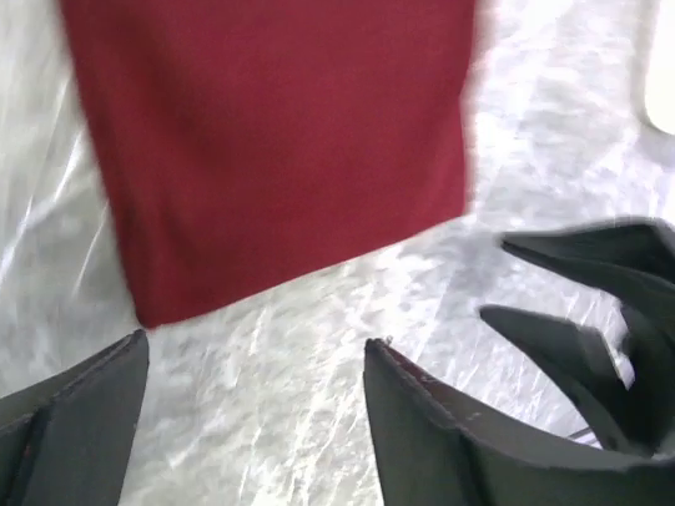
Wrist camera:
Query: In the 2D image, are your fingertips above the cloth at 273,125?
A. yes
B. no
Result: B
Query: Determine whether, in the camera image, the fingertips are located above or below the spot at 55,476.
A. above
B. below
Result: A
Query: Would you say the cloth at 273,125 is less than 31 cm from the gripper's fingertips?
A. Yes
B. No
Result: A
